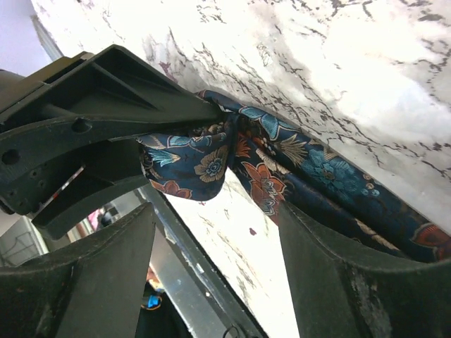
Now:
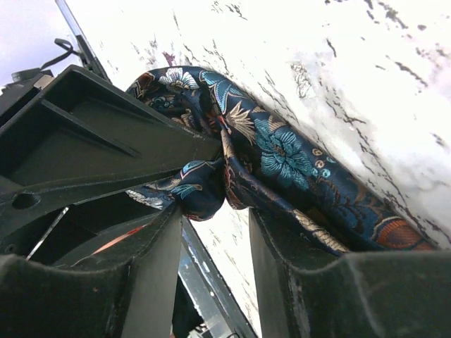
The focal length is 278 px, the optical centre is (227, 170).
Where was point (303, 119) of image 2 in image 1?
[268, 80]
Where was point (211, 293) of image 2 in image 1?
[207, 296]
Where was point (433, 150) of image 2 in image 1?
[336, 73]
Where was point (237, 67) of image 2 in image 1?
[221, 57]
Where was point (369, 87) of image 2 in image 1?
[300, 47]
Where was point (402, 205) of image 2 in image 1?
[330, 116]
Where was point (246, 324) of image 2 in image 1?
[243, 310]
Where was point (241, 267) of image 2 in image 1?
[234, 242]
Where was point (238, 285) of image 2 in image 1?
[232, 266]
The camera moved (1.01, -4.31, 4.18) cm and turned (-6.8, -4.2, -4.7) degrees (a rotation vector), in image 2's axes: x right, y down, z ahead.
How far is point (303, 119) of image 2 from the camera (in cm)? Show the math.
Same point in image 1: (268, 80)
Lens distortion: small
Without the rotation = (268, 80) rotated by (6.8, 4.2, 4.7) degrees = (301, 45)
Disparity in y = 45 − 119 = -74 px
Pixels from centre = 45 − 170 = -125 px
Depth = (focal length × move down − pixels from centre × move ahead) / disparity = (278 × (-4.31) − (-125) × 4.18) / (-74) = (-1198.18 − (-522.5)) / (-74) = -675.68 / (-74) = 9.1 cm
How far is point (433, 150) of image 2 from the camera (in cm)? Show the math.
Same point in image 1: (336, 73)
Lens distortion: small
Without the rotation = (336, 73) rotated by (6.8, 4.2, 4.7) degrees = (376, 41)
Disparity in y = 41 − 150 = -109 px
Pixels from centre = 41 − 170 = -129 px
Depth = (focal length × move down − pixels from centre × move ahead) / disparity = (278 × (-4.31) − (-129) × 4.18) / (-109) = (-1198.18 − (-539.22)) / (-109) = -658.96 / (-109) = 6.0 cm
